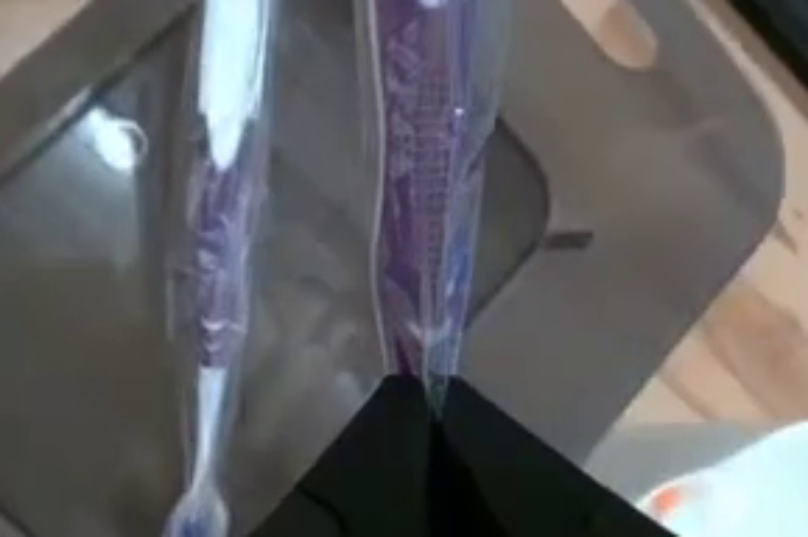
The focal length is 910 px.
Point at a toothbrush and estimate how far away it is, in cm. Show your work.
Position in the image: (230, 160)
Edge pixels: (191, 171), (263, 177)
Size in the image = √((263 − 191)² + (177 − 171)²) = 72 px
Physical size ≈ 1.6 cm
Depth = focal length × physical size / size in the image = 910 × 1.6 / 72 = 20.2 cm
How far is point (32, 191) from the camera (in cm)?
23.2
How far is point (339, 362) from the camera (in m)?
0.256
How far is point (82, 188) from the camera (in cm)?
23.6
